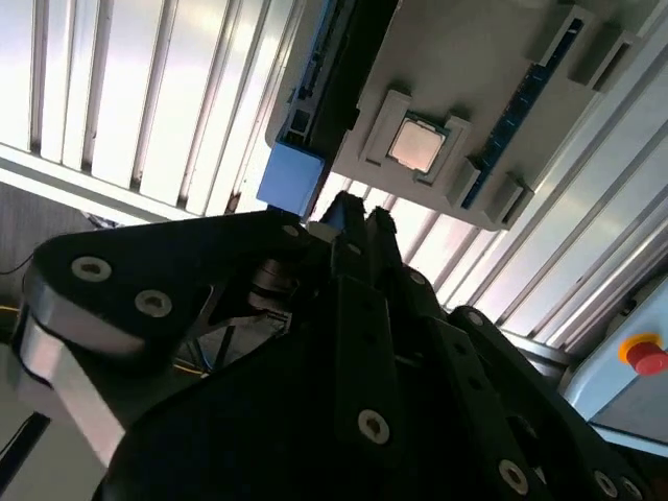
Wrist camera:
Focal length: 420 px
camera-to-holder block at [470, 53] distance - 0.275 meters
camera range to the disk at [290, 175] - 0.165 meters
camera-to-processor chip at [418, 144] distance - 0.300 meters
